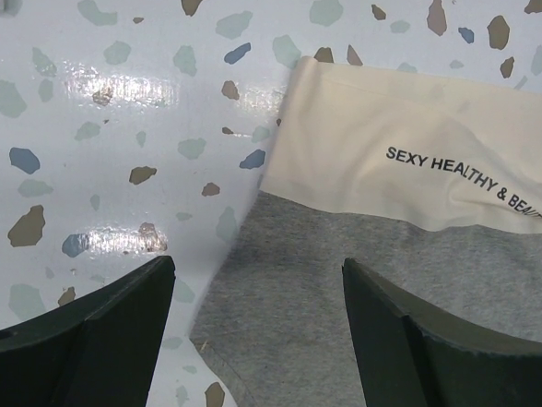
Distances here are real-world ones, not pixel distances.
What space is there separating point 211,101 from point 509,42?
0.18m

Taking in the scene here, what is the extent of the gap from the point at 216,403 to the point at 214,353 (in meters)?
0.04

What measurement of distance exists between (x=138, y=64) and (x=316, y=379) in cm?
21.5

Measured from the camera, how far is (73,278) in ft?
0.66

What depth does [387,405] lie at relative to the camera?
9.3 centimetres

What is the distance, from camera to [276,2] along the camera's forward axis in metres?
0.19

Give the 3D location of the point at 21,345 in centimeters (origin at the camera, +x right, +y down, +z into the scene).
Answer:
(-4.5, 2.5, 6.4)

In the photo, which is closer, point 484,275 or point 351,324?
point 351,324

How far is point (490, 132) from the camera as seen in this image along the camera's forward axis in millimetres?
219

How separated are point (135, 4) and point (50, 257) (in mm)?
142

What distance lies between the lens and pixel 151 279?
4.79 inches

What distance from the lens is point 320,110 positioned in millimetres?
204

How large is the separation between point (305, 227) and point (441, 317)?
0.13 meters

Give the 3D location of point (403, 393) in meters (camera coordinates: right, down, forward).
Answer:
(0.031, 0.044, 0.082)

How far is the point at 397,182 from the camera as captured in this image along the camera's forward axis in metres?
0.21

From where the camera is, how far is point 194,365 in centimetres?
21.8

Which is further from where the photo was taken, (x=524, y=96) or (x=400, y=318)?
(x=524, y=96)

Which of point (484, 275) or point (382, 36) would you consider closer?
point (382, 36)

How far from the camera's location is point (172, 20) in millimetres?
188

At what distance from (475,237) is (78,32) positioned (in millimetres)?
257

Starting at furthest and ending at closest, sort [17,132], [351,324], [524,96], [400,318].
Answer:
[524,96], [17,132], [351,324], [400,318]

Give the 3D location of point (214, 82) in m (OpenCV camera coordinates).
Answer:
(-0.031, -0.065, 0.195)

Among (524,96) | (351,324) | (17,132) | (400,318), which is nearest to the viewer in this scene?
(400,318)
